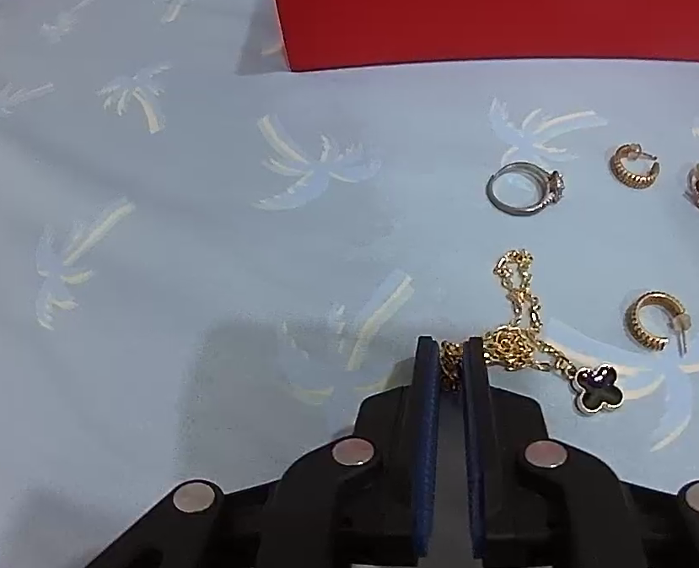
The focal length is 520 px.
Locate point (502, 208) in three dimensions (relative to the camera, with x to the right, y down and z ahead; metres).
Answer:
(0.047, -0.023, 0.155)

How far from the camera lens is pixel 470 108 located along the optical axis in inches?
7.17

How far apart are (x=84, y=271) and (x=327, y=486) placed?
0.417 feet

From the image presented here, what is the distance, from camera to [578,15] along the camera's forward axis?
6.83 inches

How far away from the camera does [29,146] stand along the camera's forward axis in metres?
0.203

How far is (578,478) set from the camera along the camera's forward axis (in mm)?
70

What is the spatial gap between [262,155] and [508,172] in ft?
0.283

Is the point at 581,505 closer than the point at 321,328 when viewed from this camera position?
Yes

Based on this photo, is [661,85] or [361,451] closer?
[361,451]

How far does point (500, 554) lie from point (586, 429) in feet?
0.205

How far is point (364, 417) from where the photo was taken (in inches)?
3.83

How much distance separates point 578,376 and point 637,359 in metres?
0.019

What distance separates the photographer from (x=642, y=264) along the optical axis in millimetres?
139

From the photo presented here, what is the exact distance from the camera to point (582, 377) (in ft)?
0.405

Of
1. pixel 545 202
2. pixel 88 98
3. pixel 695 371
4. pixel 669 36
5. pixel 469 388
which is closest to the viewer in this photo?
pixel 469 388

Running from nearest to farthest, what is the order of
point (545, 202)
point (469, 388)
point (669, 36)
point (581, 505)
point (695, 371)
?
point (581, 505), point (469, 388), point (695, 371), point (545, 202), point (669, 36)

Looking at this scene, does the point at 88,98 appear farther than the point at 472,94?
Yes

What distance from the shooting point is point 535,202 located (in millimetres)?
156

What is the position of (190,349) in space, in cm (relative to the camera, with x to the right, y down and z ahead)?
(-4.6, 1.9, 14.3)

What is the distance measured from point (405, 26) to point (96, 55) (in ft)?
0.559

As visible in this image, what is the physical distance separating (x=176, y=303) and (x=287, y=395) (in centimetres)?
4.6

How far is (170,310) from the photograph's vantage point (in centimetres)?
15.1

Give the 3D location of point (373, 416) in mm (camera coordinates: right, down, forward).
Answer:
(4, 25, 97)
